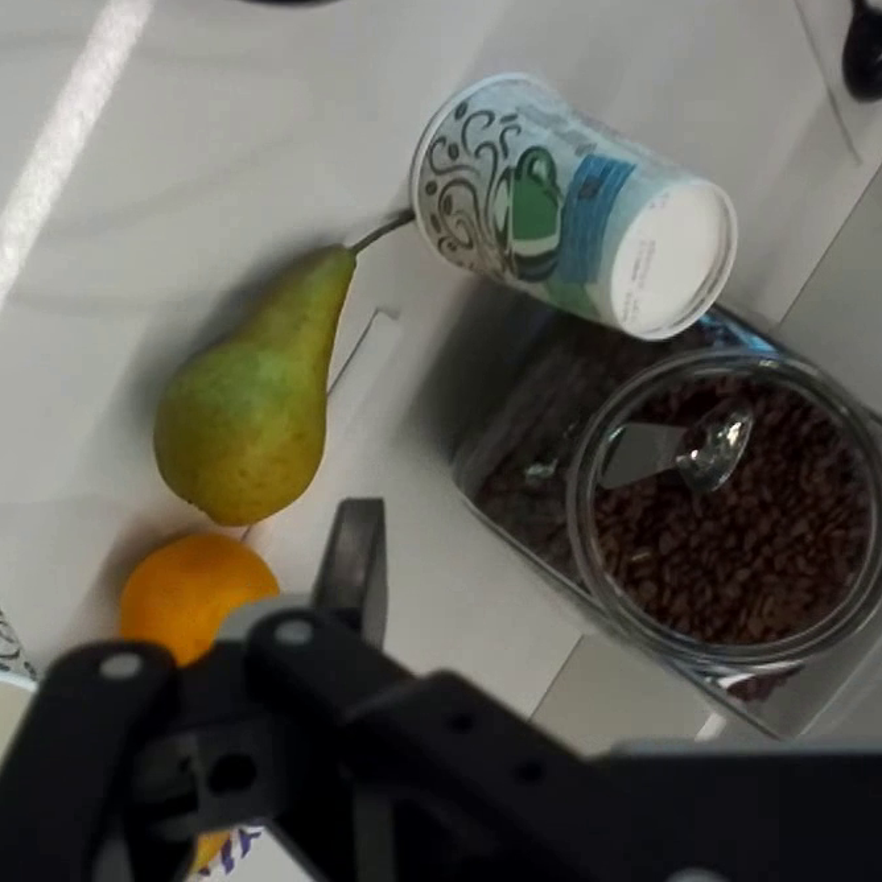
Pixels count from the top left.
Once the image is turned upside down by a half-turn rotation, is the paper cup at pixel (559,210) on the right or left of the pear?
left
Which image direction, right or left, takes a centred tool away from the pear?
right
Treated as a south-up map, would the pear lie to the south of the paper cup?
no
